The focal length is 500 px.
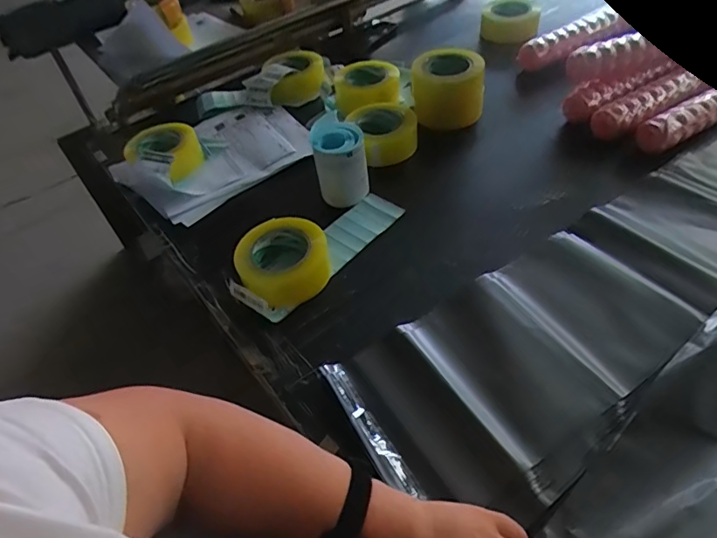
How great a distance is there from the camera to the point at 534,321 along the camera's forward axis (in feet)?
2.002

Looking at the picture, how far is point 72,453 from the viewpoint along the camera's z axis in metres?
0.227

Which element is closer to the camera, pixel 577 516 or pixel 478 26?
pixel 577 516

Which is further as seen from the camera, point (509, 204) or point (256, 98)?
point (256, 98)

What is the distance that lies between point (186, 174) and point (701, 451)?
0.833 metres

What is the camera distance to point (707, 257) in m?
0.653

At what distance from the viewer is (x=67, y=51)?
4.170ft

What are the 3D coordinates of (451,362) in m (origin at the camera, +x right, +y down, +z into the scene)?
(0.109, 0.108, 0.580)

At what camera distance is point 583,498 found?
0.470m

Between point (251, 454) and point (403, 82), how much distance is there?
831 millimetres

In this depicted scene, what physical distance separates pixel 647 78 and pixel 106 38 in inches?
45.87

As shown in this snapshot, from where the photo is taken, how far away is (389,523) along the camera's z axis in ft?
1.274

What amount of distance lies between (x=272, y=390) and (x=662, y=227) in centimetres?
56.9

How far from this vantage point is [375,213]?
2.499ft

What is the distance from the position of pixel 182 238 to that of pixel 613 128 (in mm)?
709

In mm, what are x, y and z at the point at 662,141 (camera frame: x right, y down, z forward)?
(466, -196, 766)

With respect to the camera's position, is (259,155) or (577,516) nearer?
(577,516)

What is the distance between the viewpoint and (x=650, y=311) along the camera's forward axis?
603 millimetres

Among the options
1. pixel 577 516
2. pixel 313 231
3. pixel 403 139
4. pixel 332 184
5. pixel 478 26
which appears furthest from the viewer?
pixel 478 26

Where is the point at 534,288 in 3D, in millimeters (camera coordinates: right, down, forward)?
(225, 25, 639)

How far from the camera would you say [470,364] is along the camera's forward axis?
0.582 meters

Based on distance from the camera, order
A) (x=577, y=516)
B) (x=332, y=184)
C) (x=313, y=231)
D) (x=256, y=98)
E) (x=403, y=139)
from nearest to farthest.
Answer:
(x=577, y=516)
(x=313, y=231)
(x=332, y=184)
(x=403, y=139)
(x=256, y=98)

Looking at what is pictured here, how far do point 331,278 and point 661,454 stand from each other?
427 millimetres
